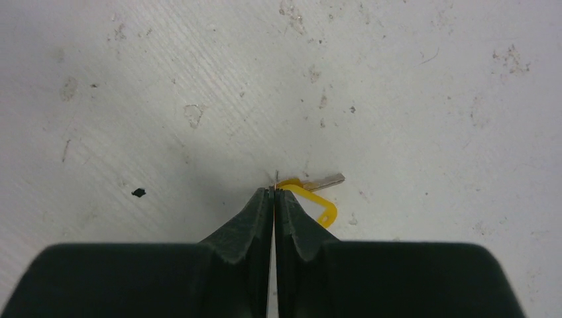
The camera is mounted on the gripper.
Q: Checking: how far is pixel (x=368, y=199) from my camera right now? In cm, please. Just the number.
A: 18.7
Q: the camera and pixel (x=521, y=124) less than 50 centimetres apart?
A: Yes.
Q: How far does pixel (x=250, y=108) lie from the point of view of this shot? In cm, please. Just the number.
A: 16.2
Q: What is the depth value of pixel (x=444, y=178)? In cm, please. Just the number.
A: 20.2
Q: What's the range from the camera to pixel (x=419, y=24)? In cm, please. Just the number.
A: 18.8
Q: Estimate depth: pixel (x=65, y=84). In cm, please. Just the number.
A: 13.7
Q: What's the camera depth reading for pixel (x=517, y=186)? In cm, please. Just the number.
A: 22.3
